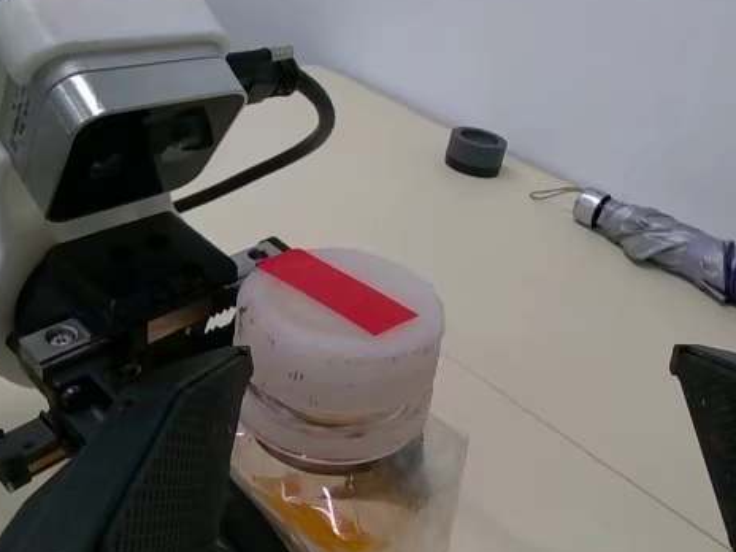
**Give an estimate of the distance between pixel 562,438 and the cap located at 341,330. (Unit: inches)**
roughly 10.8 in

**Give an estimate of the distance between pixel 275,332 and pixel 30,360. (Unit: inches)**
roughly 2.5 in

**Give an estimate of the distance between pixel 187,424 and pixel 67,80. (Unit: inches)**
roughly 3.1 in

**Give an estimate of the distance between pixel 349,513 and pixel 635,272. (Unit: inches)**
roughly 19.5 in

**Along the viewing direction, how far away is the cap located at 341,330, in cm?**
roughly 12.1 cm

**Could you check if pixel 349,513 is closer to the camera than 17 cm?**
yep

